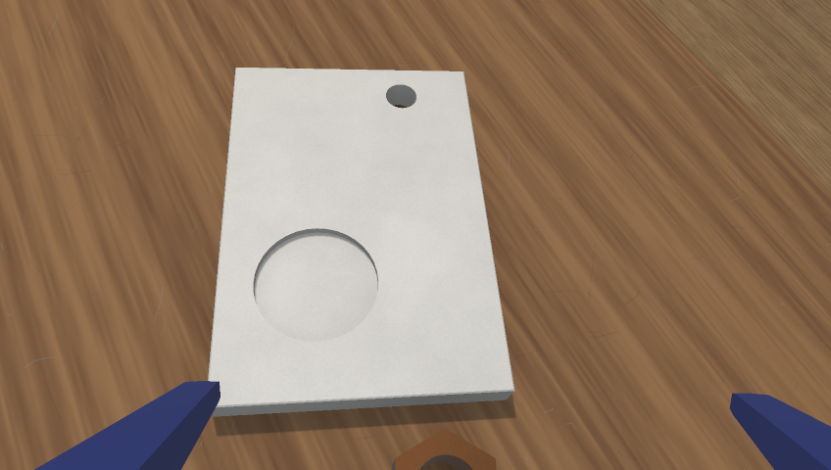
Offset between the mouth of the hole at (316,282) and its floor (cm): 0.3
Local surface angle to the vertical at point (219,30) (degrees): 90
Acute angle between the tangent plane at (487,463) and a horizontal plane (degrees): 0
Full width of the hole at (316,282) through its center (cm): 4.5
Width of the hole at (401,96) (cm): 1.4
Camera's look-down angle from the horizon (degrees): 60
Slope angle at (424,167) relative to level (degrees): 0
